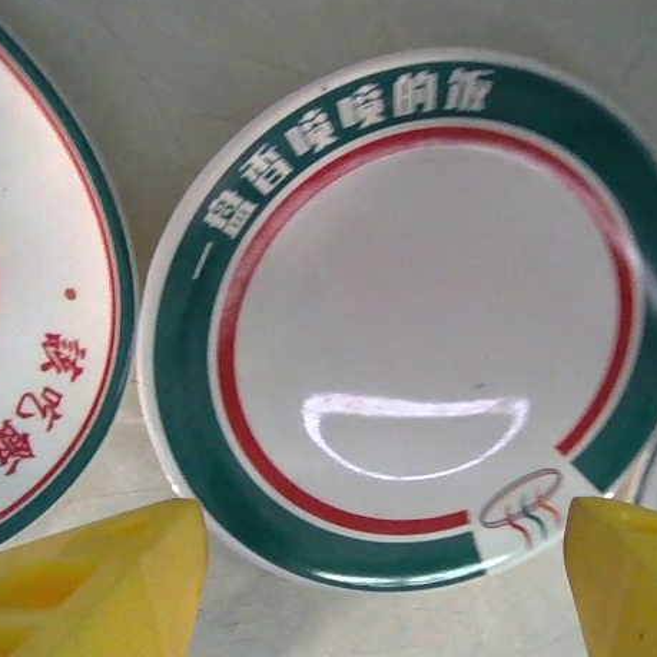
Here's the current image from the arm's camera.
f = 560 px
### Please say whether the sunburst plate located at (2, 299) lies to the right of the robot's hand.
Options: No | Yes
No

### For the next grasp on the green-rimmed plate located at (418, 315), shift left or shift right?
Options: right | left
right

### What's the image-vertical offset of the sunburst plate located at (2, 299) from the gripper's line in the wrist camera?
Up: 0.008 m.

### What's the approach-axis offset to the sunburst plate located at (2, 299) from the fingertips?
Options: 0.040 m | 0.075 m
0.075 m

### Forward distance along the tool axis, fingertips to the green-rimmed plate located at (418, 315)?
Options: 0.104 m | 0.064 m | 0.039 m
0.104 m

